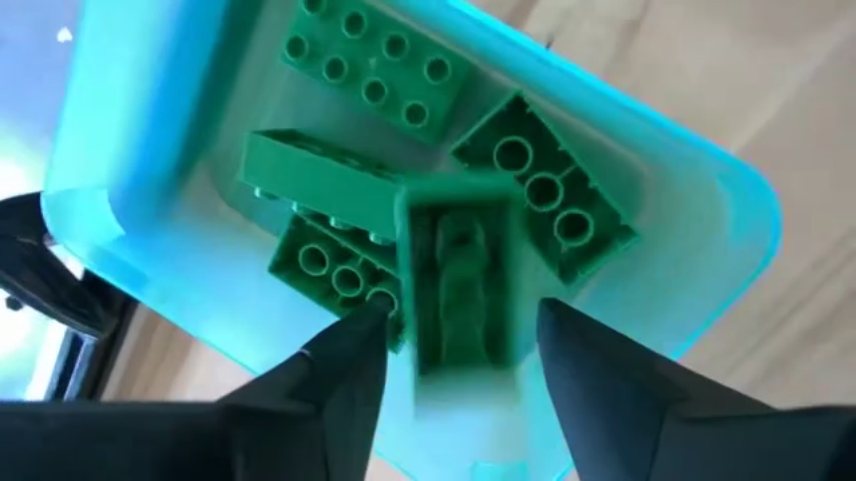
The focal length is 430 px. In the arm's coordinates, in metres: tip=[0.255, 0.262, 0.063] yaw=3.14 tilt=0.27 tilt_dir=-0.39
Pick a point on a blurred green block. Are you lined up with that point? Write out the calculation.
Blurred green block: pixel (460, 301)
Where the gripper would land: (475, 309)
Offset right in the image ≈ -0.004 m
Offset up in the image ≈ 0.001 m
Image right, in the arm's axes = (cos(yaw), sin(yaw)) = (cos(3.14), sin(3.14)) = (-1.000, 0.002)
Image up, in the arm's axes = (-sin(yaw), cos(yaw)) = (-0.002, -1.000)
Move = offset right * image right + offset up * image up = -0.004 * (-1.000, 0.002) + 0.001 * (-0.002, -1.000) = (0.004, -0.001) m
Target = tip + move = (0.255, 0.262) + (0.004, -0.001) = (0.259, 0.261) m
Length of the move = sqrt(0.004^2 + (-0.001)^2) = 0.004 m
Lined up (within 0.02 m)? 0.004 < 0.02, so yes
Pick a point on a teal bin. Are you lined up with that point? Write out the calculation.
Teal bin: pixel (696, 213)
Where the gripper would land: (475, 309)
Offset right in the image ≈ 0.071 m
Offset up in the image ≈ 0.017 m
Image right, in the arm's axes = (cos(yaw), sin(yaw)) = (cos(3.14), sin(3.14)) = (-1.000, 0.002)
Image up, in the arm's axes = (-sin(yaw), cos(yaw)) = (-0.002, -1.000)
Move = offset right * image right + offset up * image up = 0.071 * (-1.000, 0.002) + 0.017 * (-0.002, -1.000) = (-0.071, -0.017) m
Target = tip + move = (0.255, 0.262) + (-0.071, -0.017) = (0.184, 0.245) m
Length of the move = sqrt((-0.071)^2 + (-0.017)^2) = 0.073 m
Lined up (within 0.02 m)? 0.073 >= 0.02, so no
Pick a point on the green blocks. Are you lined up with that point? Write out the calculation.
Green blocks: pixel (375, 67)
Where the gripper would land: (475, 309)
Offset right in the image ≈ -0.043 m
Offset up in the image ≈ 0.068 m
Image right, in the arm's axes = (cos(yaw), sin(yaw)) = (cos(3.14), sin(3.14)) = (-1.000, 0.002)
Image up, in the arm's axes = (-sin(yaw), cos(yaw)) = (-0.002, -1.000)
Move = offset right * image right + offset up * image up = -0.043 * (-1.000, 0.002) + 0.068 * (-0.002, -1.000) = (0.043, -0.068) m
Target = tip + move = (0.255, 0.262) + (0.043, -0.068) = (0.298, 0.194) m
Length of the move = sqrt(0.043^2 + (-0.068)^2) = 0.080 m
Lined up (within 0.02 m)? 0.080 >= 0.02, so no
